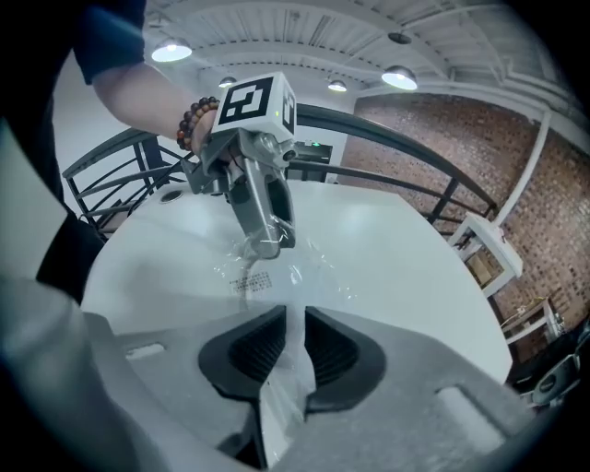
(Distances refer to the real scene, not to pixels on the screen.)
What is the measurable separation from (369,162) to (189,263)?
5.064 meters

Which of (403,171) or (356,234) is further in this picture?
(403,171)

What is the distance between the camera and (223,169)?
125 mm

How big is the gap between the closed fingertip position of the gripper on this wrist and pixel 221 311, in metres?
0.084

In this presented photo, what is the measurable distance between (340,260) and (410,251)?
169 millimetres

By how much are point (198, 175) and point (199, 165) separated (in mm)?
12

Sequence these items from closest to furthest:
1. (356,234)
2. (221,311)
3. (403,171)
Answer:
1. (221,311)
2. (356,234)
3. (403,171)

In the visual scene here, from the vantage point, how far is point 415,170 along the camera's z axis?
2.285m

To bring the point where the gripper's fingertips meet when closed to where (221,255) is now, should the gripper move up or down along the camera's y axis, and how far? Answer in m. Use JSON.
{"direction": "up", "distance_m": 0.030}

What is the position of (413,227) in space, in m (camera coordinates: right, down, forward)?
(0.308, -0.032, 0.303)

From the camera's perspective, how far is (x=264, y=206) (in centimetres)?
12.2

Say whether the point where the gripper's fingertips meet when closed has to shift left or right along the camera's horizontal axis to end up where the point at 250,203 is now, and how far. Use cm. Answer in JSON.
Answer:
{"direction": "left", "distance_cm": 3.4}

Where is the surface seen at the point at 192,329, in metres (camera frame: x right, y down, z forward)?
(-0.109, 0.094, 0.110)

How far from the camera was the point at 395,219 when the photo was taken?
12.35 inches

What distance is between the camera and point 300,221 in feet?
0.851

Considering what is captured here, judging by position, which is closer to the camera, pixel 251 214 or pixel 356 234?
pixel 251 214

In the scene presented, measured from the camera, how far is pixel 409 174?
8.026ft

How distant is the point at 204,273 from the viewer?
15.9 cm

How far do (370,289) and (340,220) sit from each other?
0.498ft

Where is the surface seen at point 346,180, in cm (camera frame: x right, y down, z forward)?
(207.1, -247.3, 535.9)

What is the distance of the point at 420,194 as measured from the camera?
2.247 meters

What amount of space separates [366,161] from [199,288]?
5.215 m

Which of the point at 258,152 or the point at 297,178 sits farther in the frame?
the point at 297,178

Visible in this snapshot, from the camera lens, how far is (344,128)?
0.438m

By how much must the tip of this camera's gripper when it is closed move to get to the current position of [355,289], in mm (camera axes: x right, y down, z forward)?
(85, 13, 65)

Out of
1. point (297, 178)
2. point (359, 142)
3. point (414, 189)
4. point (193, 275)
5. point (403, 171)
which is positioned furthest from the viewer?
point (297, 178)

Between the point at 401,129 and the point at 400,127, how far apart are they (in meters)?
0.067
